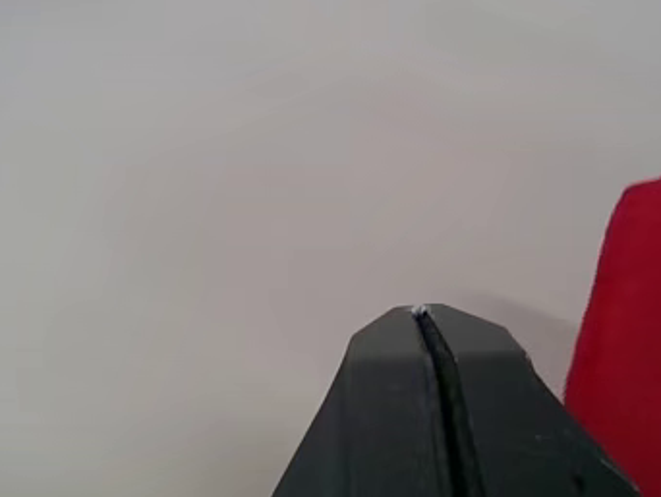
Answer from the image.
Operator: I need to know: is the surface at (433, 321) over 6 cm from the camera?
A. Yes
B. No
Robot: A
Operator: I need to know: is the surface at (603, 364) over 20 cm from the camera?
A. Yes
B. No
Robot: B
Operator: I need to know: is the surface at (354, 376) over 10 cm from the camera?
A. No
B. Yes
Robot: A
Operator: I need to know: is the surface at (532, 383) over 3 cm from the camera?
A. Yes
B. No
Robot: A
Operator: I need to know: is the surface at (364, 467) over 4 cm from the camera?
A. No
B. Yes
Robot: B
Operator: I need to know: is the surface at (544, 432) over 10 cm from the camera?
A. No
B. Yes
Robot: A
